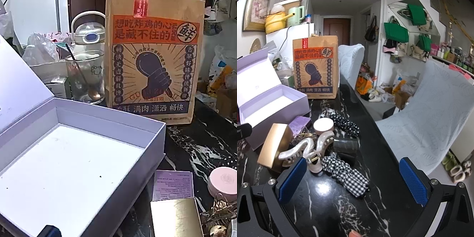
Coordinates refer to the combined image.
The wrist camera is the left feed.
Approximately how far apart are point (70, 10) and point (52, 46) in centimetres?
345.7

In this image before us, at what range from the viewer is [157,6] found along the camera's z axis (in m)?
0.295

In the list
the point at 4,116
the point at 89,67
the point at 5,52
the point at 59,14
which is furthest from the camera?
the point at 59,14

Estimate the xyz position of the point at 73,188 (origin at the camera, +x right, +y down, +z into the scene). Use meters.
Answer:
(-0.063, 0.091, 0.278)

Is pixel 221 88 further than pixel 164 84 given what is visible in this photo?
Yes

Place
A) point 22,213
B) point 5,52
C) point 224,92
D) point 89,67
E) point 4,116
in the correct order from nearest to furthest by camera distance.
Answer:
1. point 22,213
2. point 4,116
3. point 5,52
4. point 89,67
5. point 224,92

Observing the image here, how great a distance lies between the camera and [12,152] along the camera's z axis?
335 mm

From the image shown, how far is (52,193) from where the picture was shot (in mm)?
273

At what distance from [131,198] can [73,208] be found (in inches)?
2.97

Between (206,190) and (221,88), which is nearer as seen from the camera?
(206,190)

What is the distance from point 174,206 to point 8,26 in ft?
2.034

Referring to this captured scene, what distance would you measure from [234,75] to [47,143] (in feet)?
6.170

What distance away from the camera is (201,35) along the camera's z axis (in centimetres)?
32.3

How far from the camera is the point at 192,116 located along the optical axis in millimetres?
395

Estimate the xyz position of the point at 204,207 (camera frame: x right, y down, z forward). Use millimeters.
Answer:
(106, 108, 239)

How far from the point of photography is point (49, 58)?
504 millimetres

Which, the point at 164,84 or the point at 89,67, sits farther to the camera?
the point at 89,67

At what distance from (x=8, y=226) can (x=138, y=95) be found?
274 mm

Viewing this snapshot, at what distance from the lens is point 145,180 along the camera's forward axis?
271mm

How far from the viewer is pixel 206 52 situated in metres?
2.050

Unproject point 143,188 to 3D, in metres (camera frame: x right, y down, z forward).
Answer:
(0.031, 0.089, 0.270)

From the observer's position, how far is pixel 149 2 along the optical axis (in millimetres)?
292

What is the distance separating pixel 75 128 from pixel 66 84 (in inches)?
4.27
